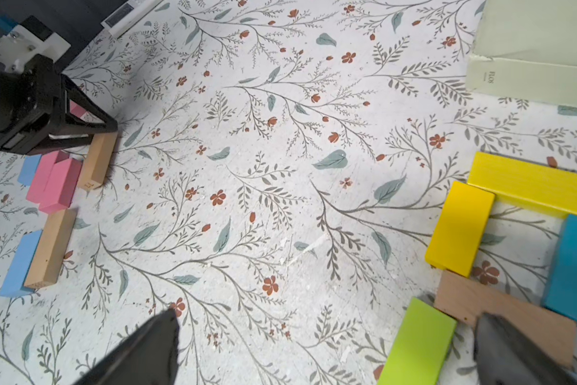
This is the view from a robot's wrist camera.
The distance separating the long yellow block at x=530, y=185 from the fingertips is 19.6 cm.
The gap between the jaw tips and the plain wood block at x=466, y=299 is about 14.6 cm.
Measured at the fingertips, my distance to the short yellow block at x=450, y=251 is 15.2 cm.
